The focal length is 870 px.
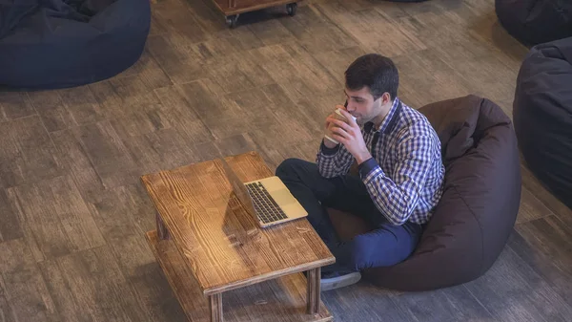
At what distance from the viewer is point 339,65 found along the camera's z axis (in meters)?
4.55

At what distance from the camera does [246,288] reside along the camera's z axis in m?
3.01

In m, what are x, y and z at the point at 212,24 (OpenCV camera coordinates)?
(-0.42, -0.77, 4.91)

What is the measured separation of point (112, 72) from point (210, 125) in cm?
68

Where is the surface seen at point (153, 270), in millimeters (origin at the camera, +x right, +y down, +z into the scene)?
(-484, 402, 3176)

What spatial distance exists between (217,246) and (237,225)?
0.13 metres

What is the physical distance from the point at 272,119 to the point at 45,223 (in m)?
1.20

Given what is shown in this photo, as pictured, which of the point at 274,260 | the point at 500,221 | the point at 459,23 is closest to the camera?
the point at 274,260

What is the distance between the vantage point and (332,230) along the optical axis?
10.4 ft

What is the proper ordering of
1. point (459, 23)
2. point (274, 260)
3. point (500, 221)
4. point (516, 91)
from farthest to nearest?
point (459, 23)
point (516, 91)
point (500, 221)
point (274, 260)

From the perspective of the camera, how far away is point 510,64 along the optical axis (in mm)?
4621

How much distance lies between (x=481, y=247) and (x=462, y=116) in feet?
1.96

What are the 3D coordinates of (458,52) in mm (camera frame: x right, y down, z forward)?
(938, -593, 4723)

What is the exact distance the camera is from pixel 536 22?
15.2 ft

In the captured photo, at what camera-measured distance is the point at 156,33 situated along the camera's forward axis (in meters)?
4.79

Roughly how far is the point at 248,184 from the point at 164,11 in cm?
236

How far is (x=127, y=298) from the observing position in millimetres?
3045

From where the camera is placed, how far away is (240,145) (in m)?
3.88

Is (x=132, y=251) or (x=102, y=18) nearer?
(x=132, y=251)

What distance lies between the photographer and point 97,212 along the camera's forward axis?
3443 millimetres

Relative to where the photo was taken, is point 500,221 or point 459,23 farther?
point 459,23

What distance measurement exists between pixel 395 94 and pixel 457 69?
176cm

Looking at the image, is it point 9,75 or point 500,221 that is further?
point 9,75
